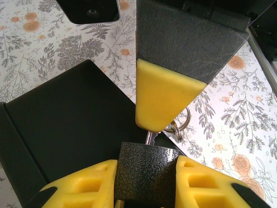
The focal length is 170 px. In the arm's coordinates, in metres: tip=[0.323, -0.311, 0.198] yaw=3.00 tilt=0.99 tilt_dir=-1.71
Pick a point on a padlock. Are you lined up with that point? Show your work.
Padlock: at (147, 173)
Spot straight below the gripper: (143, 165)
Offset right in the picture: about 0.002 m
Offset up in the picture: about -0.006 m
Picture right, in the arm's axes = (cos(yaw), sin(yaw)) = (cos(3.00), sin(3.00)) = (-0.990, 0.141)
Picture up, in the arm's axes = (-sin(yaw), cos(yaw)) = (-0.141, -0.990)
Move = offset right * picture right + offset up * picture up = 0.002 * (-0.990, 0.141) + (-0.006) * (-0.141, -0.990) = (-0.001, 0.006) m
Goal = tip + move = (0.323, -0.311) + (-0.001, 0.006) = (0.322, -0.305) m
Distance to move = sqrt((-0.001)^2 + 0.006^2) = 0.006 m
Lined up (within 0.02 m)? 0.006 < 0.02, so yes
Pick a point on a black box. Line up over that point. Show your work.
Black box: at (65, 117)
Spot straight below the gripper: (143, 165)
Offset right in the picture: about -0.055 m
Offset up in the picture: about 0.035 m
Picture right, in the arm's axes = (cos(yaw), sin(yaw)) = (cos(3.00), sin(3.00)) = (-0.990, 0.141)
Picture up, in the arm's axes = (-sin(yaw), cos(yaw)) = (-0.141, -0.990)
Move = offset right * picture right + offset up * picture up = -0.055 * (-0.990, 0.141) + 0.035 * (-0.141, -0.990) = (0.050, -0.042) m
Goal = tip + move = (0.323, -0.311) + (0.050, -0.042) = (0.373, -0.353) m
Distance to move = sqrt(0.050^2 + (-0.042)^2) = 0.065 m
Lined up already (within 0.02 m)? 0.065 >= 0.02, so no
